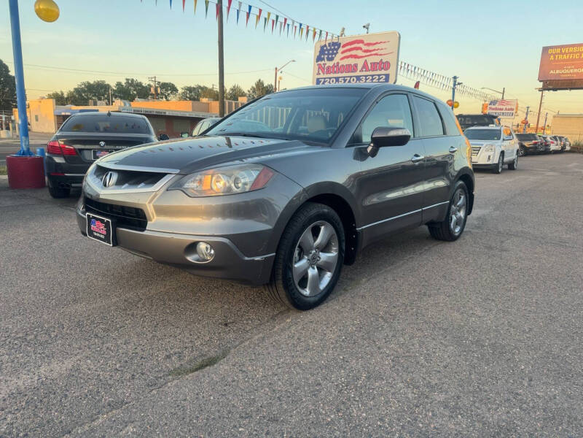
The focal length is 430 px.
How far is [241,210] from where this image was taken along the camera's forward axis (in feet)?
8.43

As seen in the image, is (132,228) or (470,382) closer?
(470,382)

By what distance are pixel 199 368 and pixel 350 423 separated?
0.87 meters

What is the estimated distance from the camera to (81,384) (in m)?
2.17

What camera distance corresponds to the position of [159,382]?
221 centimetres

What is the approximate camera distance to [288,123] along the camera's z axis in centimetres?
371

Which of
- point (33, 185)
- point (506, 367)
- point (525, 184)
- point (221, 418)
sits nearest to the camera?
point (221, 418)

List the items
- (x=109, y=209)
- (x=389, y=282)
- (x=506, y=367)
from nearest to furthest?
(x=506, y=367)
(x=109, y=209)
(x=389, y=282)

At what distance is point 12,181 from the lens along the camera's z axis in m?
8.38

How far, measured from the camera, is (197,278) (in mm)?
3664

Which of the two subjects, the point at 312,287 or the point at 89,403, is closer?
the point at 89,403

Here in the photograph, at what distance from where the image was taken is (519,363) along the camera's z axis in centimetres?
247

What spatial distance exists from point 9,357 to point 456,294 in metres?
3.10

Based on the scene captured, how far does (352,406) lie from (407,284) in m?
1.82

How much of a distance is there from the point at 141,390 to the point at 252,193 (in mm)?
1217

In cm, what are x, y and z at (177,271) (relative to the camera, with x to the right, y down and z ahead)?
(-101, 46, 383)

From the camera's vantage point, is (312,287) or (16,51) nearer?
(312,287)

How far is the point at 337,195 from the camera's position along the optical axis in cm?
315

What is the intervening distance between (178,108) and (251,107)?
2169 inches

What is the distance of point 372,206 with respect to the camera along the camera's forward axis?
3529 mm

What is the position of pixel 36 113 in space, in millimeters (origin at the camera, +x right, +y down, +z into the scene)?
(-36340, -14982, 61688)

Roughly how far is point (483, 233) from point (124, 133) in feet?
18.9

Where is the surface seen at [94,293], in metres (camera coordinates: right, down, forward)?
(-1.51, 0.57, 3.32)
